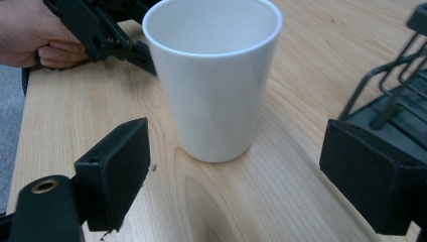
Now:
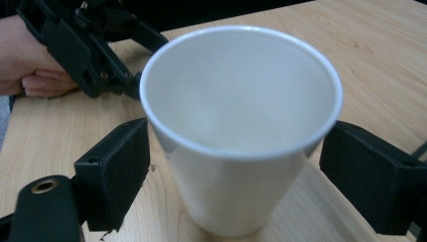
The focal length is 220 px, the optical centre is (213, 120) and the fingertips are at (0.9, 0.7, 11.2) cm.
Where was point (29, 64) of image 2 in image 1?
[45, 34]
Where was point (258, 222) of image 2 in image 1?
[242, 146]
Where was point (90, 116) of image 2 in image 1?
[97, 83]
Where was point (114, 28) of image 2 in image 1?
[114, 7]
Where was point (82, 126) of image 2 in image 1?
[90, 90]
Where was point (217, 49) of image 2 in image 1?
[199, 7]
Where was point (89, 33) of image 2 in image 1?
[95, 7]
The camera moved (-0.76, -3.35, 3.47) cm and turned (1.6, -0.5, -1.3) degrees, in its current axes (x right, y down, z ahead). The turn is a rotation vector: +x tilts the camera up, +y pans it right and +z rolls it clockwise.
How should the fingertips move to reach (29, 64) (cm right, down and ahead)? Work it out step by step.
In image 1: (45, 34)
Lens distortion: small
Without the rotation = (45, 34) rotated by (-1.6, 0.5, 1.3) degrees = (52, 38)
Shift in y = 38 - 64 = -26 px
Pixels from centre = 38 - 120 = -82 px
Depth = (focal length · move down - pixels from centre · move ahead) / shift = (220 · (-3.35) - (-82) · 3.47) / (-26) = (-737 - (-284.54)) / (-26) = -452.46 / (-26) = 17.4 cm
Right of the camera ≈ -14.7 cm
Down from the camera ≈ -4.5 cm
Offset = (right, down, depth) - fingertips = (-14.7, -4.5, 17.4) - (0.9, 0.7, 11.2) = (-15.6, -5.2, 6.2) cm
Would closing now pinch that exact spot? no
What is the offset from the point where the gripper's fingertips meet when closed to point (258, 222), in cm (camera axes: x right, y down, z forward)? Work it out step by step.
In image 1: (242, 146)
Lens distortion: small
Without the rotation = (242, 146) rotated by (-1.6, 0.5, 1.3) degrees = (243, 153)
Shift in y = 153 - 222 = -69 px
Pixels from centre = 153 - 120 = 33 px
Depth = (focal length · move down - pixels from centre · move ahead) / shift = (220 · (-3.35) - 33 · 3.47) / (-69) = (-737 - 114.51) / (-69) = -851.51 / (-69) = 12.3 cm
Right of the camera = (x - centre x) · depth / focal length = (258 - 213) · 12.3 / 220 = 2.5 cm
Down from the camera = (y - centre y) · depth / focal length = (222 - 120) · 12.3 / 220 = 5.7 cm
Offset = (right, down, depth) - fingertips = (2.5, 5.7, 12.3) - (0.9, 0.7, 11.2) = (1.6, 5.0, 1.1) cm
Would closing now pinch that exact spot? no
